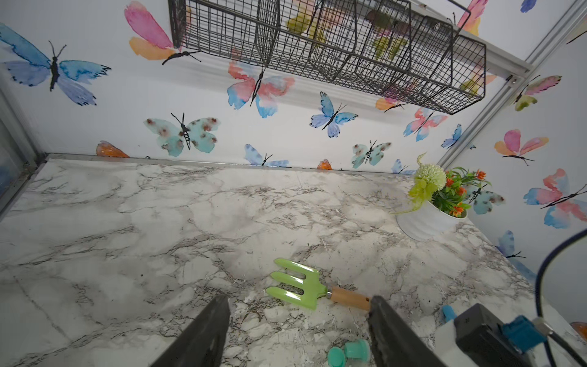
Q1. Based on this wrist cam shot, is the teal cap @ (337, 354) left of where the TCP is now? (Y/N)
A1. N

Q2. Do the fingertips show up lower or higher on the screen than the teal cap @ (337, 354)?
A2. higher

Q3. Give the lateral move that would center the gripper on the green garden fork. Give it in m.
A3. right 0.03

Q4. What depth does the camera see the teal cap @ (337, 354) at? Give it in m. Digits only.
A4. 0.31

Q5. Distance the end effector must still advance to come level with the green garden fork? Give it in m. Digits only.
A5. 0.19

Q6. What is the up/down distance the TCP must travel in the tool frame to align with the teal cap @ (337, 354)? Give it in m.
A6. down 0.26

